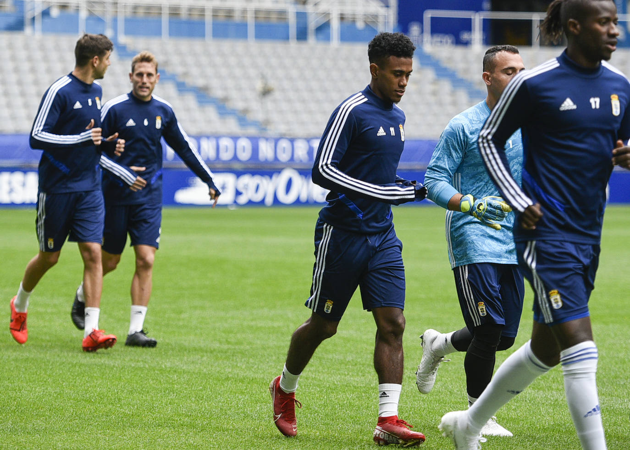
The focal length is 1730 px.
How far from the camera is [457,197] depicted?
9148 mm

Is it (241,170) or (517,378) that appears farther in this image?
(241,170)

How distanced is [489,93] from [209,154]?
44.0 meters

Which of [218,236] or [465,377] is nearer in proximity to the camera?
[465,377]

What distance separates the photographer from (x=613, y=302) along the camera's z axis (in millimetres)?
20187

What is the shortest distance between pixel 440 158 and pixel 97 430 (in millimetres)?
2453

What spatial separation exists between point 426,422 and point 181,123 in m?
53.4

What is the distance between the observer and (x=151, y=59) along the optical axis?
15.3m

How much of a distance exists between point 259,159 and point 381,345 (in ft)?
149

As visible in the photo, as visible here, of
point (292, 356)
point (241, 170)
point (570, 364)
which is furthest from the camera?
point (241, 170)

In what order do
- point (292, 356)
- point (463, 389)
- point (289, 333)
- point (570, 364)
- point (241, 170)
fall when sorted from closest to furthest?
point (570, 364) → point (292, 356) → point (463, 389) → point (289, 333) → point (241, 170)

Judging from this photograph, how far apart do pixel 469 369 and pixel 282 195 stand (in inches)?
1801

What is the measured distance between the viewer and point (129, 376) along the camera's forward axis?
12.2 meters

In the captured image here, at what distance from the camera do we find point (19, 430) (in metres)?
9.26

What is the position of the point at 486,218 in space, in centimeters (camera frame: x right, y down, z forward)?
(86, -3, 867)

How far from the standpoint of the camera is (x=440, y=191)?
30.9ft

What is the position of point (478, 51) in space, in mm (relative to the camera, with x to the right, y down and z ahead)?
(6896, -7312, 73125)

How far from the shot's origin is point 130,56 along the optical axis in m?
63.9

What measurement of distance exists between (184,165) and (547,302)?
46.4m

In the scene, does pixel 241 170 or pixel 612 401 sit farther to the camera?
pixel 241 170

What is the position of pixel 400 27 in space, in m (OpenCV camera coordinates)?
(3.62, -8.38, 73.69)

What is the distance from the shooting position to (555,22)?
779 centimetres

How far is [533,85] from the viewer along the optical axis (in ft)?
23.9
